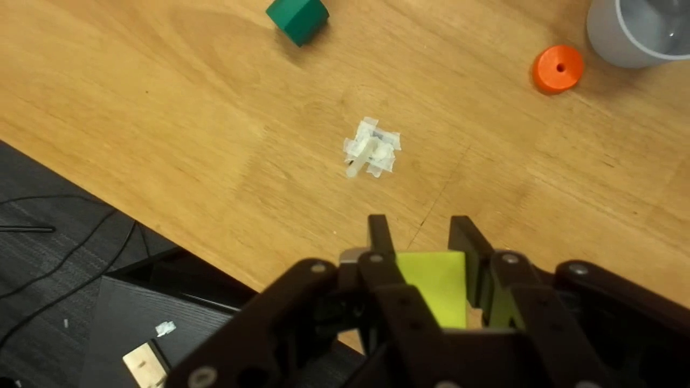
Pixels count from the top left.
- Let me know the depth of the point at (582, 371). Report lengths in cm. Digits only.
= 7.3
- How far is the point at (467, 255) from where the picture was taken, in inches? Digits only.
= 5.7
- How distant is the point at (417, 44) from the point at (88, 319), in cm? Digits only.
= 129.4
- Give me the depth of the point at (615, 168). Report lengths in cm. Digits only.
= 33.7
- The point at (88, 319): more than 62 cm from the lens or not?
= yes
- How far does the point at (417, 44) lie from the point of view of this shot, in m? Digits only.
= 0.343
